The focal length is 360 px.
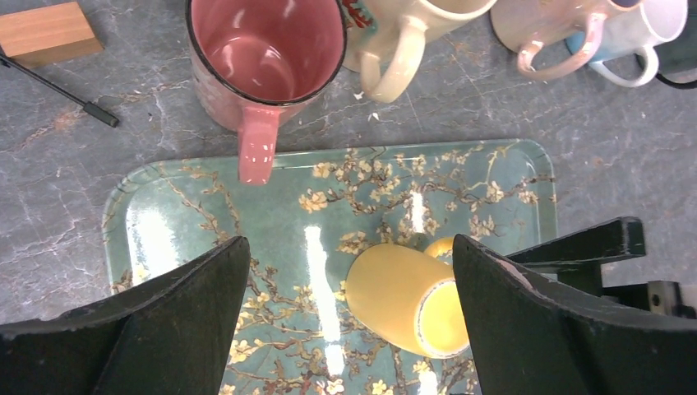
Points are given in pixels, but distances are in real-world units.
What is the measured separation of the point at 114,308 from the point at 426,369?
349 mm

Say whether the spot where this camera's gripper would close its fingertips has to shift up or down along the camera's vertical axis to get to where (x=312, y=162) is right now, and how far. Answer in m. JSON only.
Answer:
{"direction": "up", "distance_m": 0.051}

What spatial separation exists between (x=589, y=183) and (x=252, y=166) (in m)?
0.457

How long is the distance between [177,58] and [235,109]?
110 millimetres

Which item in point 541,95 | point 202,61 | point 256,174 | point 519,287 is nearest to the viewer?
point 519,287

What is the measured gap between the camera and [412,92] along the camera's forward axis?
1.185 feet

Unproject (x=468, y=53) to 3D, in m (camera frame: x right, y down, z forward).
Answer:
(0.126, -0.159, 0.388)

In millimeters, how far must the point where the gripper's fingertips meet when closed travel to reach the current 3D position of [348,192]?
182

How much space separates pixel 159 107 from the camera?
274 millimetres

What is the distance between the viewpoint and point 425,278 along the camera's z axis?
25.3 cm

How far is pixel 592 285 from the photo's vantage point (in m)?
0.222

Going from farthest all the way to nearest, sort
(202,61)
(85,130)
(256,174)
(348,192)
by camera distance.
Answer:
(348,192), (85,130), (256,174), (202,61)

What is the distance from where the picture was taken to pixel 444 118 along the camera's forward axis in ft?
1.235

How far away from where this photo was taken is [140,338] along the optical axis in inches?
2.87

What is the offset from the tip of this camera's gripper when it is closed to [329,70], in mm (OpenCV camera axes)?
(-13, -95, 62)

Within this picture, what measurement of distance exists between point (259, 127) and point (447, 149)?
0.225 meters

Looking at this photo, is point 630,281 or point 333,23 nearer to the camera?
point 333,23

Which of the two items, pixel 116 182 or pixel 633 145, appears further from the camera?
pixel 633 145

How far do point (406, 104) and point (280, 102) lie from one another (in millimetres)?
195

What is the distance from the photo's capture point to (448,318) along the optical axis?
24.7cm

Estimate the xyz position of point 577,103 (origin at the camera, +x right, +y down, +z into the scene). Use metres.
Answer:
(0.291, -0.124, 0.458)

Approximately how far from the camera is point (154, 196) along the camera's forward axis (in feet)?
0.883

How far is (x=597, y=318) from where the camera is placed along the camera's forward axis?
6.4 centimetres

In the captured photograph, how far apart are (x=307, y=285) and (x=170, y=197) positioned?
134mm

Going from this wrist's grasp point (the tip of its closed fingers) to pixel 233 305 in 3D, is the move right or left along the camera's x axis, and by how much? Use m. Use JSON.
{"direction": "left", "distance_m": 0.042}

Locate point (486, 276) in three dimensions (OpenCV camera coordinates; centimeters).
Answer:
(4.1, 2.4, 11.0)

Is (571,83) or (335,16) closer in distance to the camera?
(335,16)
